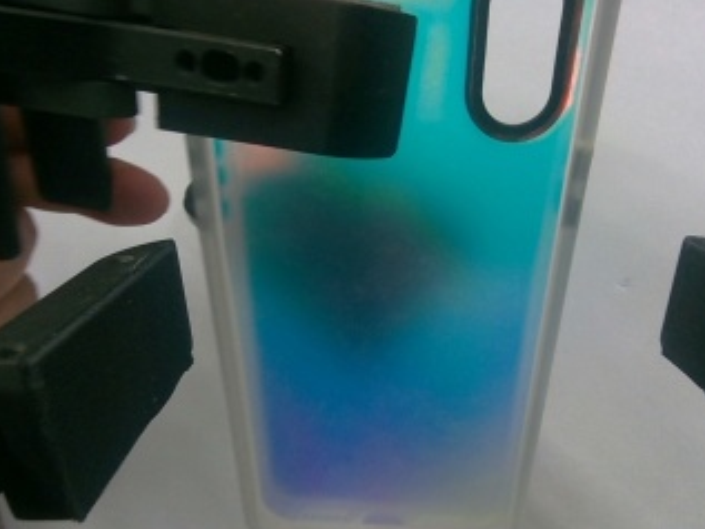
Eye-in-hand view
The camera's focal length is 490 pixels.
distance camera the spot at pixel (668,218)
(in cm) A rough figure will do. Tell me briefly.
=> 19 cm, roughly.
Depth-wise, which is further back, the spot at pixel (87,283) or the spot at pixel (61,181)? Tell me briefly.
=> The spot at pixel (61,181), it's more distant.
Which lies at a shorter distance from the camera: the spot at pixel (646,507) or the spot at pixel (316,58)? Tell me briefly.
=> The closer one is the spot at pixel (316,58).
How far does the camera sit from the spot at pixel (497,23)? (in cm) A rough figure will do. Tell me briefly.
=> Somewhere near 31 cm.
